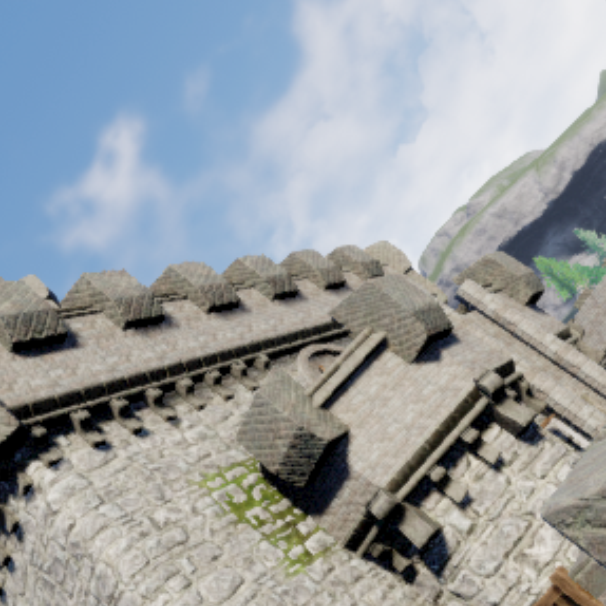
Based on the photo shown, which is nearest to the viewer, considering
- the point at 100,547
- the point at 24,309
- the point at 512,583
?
the point at 100,547

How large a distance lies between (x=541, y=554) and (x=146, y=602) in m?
7.43

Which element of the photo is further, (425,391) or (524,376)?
(524,376)

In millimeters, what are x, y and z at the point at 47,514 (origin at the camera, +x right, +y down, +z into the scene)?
(-4713, 3934, 11977)

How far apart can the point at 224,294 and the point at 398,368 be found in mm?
7106

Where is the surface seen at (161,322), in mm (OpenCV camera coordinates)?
(-3653, 625, 17566)

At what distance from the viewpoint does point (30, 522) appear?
12.3 m

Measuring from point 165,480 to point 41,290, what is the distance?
25947 mm

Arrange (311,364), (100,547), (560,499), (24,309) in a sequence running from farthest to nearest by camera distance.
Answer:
(311,364)
(24,309)
(100,547)
(560,499)

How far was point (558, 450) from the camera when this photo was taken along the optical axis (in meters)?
13.6

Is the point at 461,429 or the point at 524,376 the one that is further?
the point at 524,376

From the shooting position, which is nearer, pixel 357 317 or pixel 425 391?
pixel 425 391

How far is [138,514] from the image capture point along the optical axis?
1207 centimetres

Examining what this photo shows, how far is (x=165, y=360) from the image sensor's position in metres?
16.2

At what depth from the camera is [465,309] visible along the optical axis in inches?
761

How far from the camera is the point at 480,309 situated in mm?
18684

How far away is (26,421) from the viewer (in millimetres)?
12617

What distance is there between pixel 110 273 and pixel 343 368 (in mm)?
7052

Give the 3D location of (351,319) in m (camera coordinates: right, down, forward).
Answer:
(1.05, 0.48, 14.89)

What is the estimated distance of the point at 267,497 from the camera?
45.6 ft

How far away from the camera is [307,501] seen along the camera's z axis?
45.7 feet

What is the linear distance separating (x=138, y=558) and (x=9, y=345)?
553 centimetres

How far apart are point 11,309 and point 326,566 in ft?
28.0
